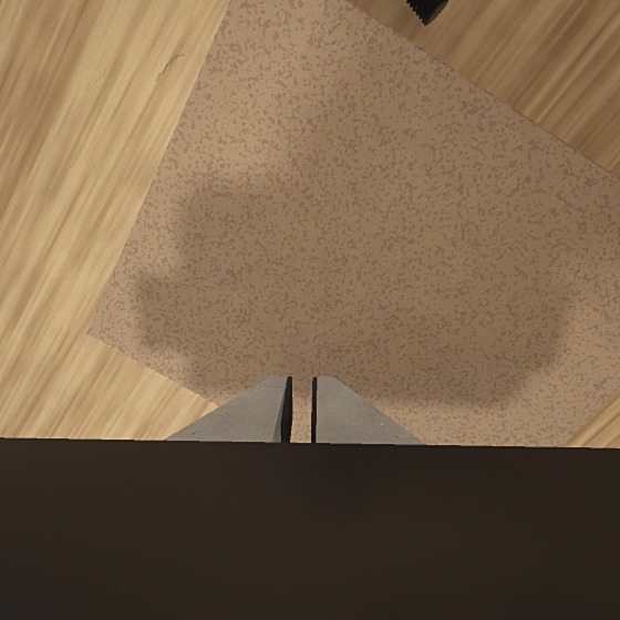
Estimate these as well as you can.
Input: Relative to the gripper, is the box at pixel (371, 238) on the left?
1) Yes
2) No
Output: 2)
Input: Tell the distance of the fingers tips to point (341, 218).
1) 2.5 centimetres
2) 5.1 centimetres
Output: 2)
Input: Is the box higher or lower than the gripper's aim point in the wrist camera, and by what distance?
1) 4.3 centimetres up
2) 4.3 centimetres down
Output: 1)
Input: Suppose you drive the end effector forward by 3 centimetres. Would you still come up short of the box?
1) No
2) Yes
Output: 1)
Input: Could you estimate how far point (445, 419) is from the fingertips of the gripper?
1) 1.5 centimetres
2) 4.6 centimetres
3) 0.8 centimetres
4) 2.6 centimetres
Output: 2)
